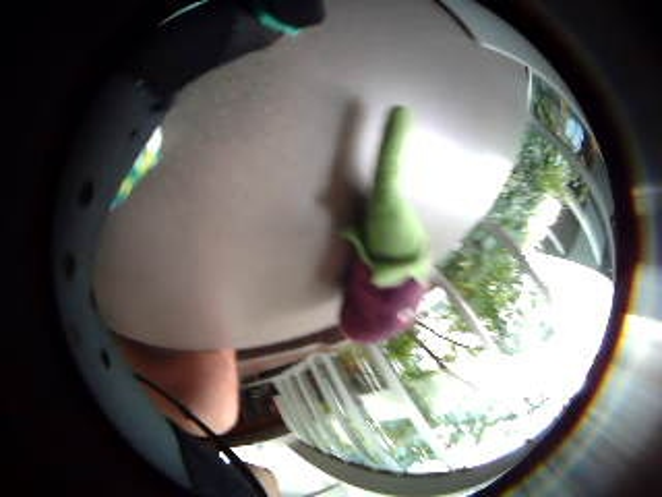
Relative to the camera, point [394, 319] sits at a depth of 10.6 cm.
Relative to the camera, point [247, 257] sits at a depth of 8.4 cm.
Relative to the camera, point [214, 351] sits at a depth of 15.5 cm.
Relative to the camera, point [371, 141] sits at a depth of 6.9 cm.
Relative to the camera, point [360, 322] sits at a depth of 12.5 cm.
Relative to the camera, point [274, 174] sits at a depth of 6.1 cm.
